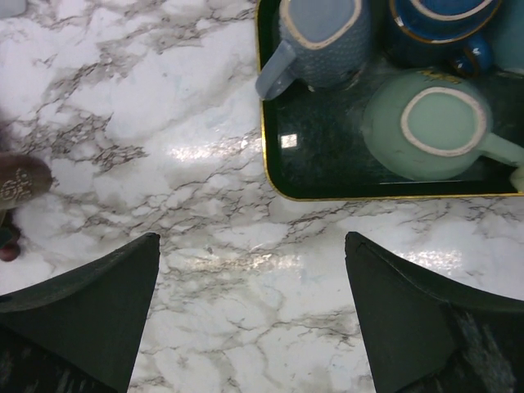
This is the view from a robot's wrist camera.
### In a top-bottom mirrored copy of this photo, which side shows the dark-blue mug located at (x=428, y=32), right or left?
right

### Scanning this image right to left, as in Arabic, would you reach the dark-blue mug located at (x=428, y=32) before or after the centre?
before

